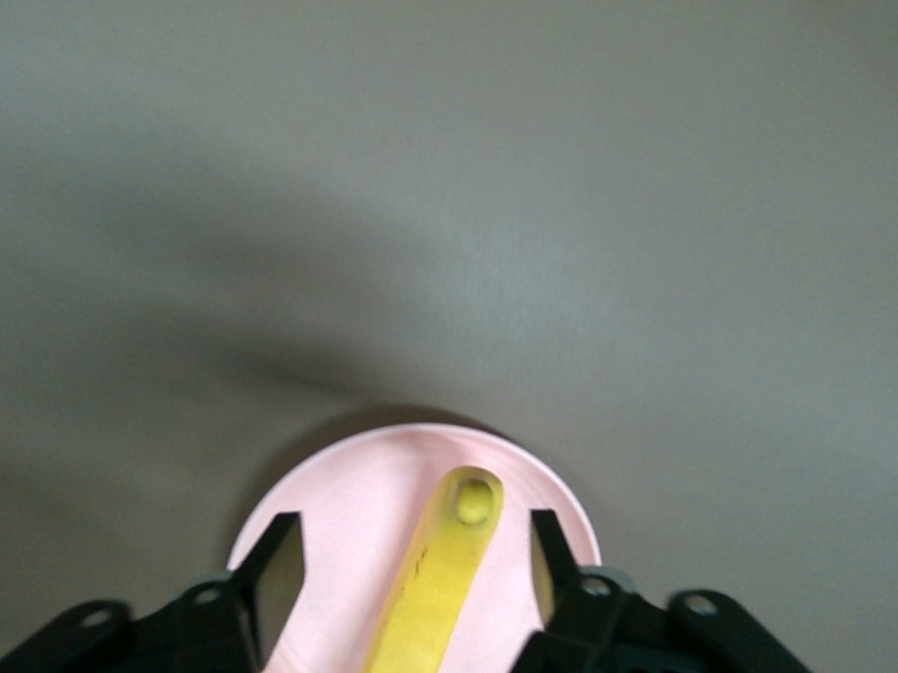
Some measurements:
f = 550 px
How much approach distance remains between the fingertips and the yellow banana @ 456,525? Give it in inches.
About 3.2 inches
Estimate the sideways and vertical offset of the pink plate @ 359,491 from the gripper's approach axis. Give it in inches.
1.4 inches to the left, 1.3 inches down
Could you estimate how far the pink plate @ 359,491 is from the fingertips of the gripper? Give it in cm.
About 12.3 centimetres
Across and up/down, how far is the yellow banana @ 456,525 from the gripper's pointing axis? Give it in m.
0.014 metres to the right, 0.035 metres down
